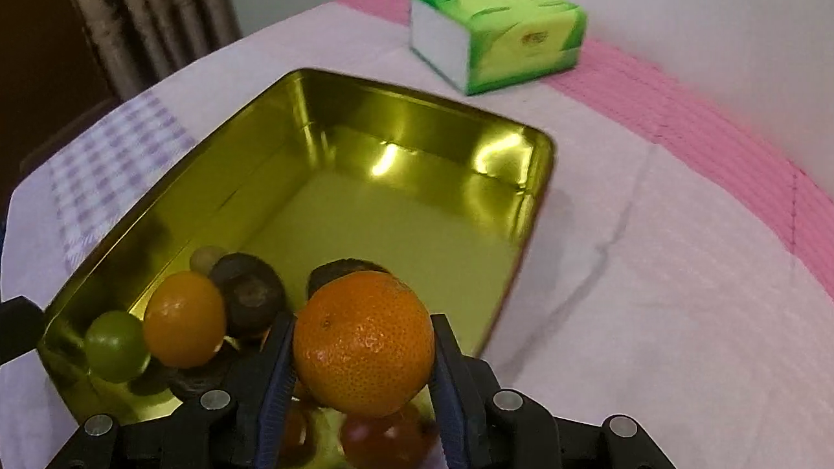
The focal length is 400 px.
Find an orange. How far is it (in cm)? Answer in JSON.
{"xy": [362, 335], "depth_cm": 9.2}
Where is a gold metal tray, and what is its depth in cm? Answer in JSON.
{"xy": [333, 166], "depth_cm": 25.2}
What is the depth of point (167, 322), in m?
0.14
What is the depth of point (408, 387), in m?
0.09
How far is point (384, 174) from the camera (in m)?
0.24
